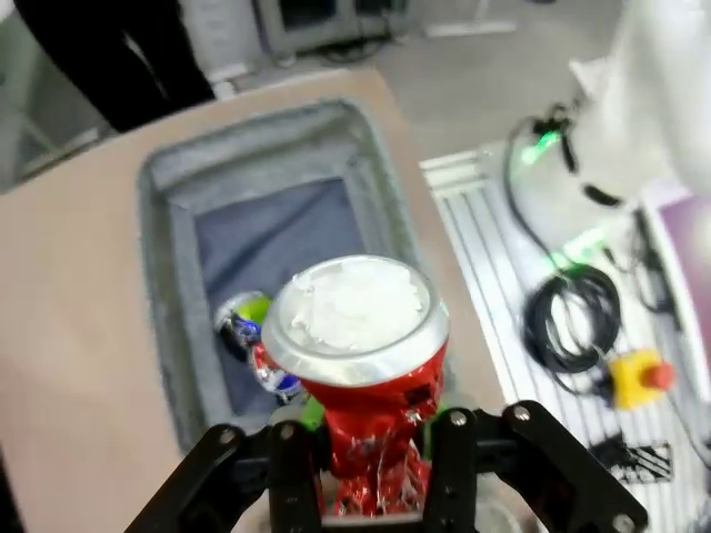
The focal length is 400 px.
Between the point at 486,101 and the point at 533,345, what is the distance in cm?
130.0

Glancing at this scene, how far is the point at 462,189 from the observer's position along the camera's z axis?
1.853ft

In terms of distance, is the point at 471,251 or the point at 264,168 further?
the point at 471,251

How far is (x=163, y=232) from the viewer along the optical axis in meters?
0.353

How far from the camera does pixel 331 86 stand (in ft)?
1.460

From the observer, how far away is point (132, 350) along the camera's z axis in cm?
36.0

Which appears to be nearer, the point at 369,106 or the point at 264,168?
the point at 264,168

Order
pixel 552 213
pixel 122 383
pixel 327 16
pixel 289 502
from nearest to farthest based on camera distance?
1. pixel 289 502
2. pixel 122 383
3. pixel 552 213
4. pixel 327 16

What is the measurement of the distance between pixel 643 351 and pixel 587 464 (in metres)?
0.517

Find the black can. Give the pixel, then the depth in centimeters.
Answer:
[240,322], 31.6 centimeters

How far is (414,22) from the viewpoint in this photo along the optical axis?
4.928 feet

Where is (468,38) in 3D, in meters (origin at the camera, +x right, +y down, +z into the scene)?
(0.515, -1.071, 1.578)

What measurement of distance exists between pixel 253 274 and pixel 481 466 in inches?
12.21

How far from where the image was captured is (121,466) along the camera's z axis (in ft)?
1.079

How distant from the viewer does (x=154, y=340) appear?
0.284 meters

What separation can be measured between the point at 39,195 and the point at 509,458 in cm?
56.5

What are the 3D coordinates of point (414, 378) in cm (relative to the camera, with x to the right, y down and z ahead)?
(1.5, 2.7, 10.0)

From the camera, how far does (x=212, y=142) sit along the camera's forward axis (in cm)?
34.5
